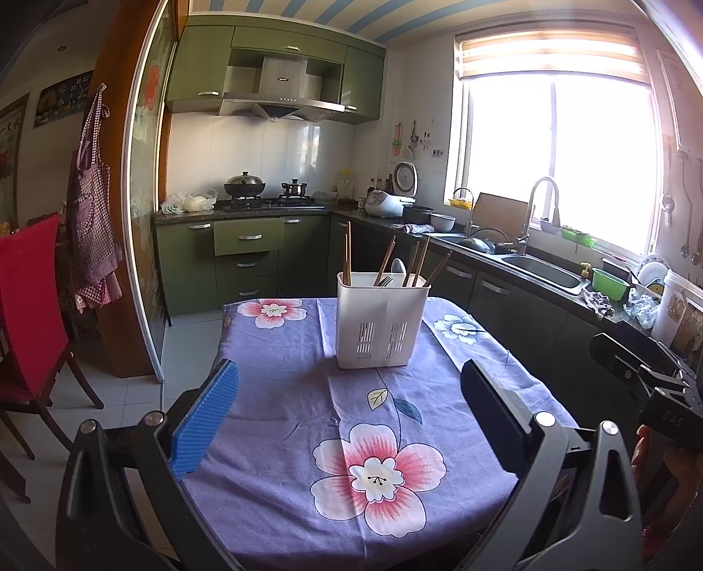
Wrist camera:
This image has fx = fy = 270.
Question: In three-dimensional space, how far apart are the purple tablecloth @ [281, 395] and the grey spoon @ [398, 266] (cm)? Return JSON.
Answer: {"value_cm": 28.8}

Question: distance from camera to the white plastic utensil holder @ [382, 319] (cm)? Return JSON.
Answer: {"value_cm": 41.9}

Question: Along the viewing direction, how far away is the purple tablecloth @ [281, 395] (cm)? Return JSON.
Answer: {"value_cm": 37.8}

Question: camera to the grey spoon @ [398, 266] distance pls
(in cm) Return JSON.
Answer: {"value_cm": 46.5}

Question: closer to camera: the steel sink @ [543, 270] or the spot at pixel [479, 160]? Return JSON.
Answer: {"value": "steel sink @ [543, 270]"}

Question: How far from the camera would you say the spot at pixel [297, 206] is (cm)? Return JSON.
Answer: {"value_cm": 191.3}

